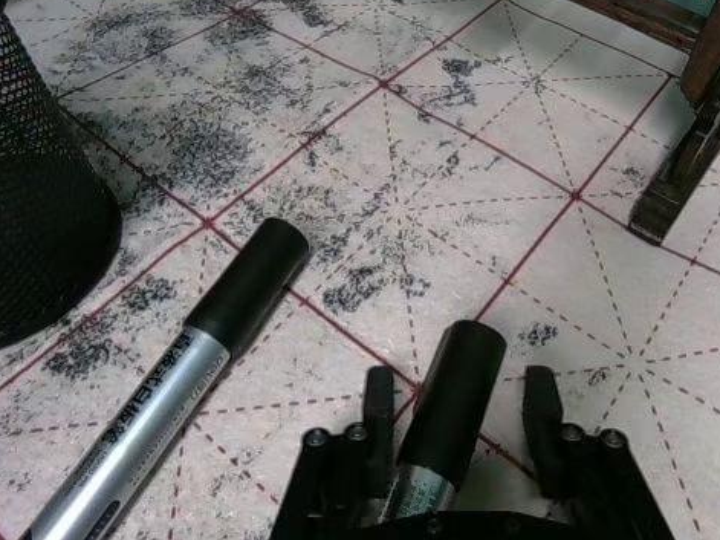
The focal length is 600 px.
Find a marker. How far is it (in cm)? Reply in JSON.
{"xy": [63, 536], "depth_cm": 14.2}
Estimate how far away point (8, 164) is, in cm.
16.0
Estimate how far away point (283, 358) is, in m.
0.187
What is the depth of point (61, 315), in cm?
19.3
